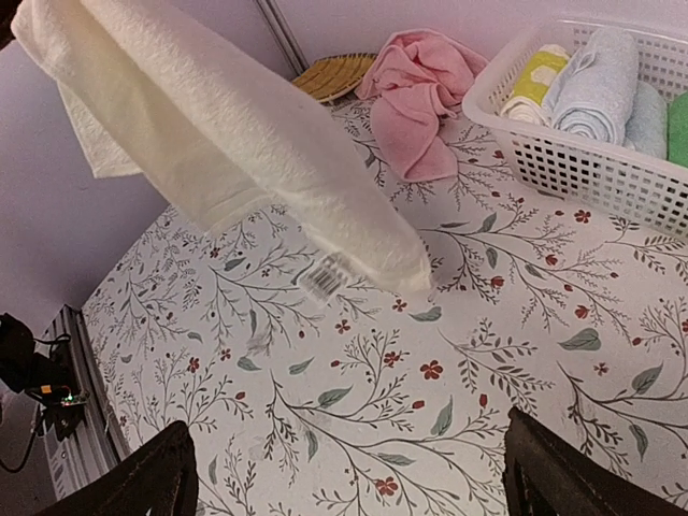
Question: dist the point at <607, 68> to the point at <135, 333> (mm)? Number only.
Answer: 614

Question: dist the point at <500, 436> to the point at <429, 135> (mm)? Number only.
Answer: 340

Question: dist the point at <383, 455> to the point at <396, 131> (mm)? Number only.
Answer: 371

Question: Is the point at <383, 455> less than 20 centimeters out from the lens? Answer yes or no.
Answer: No

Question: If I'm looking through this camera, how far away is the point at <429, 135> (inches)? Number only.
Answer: 16.6

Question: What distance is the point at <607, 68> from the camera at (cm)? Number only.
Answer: 22.6

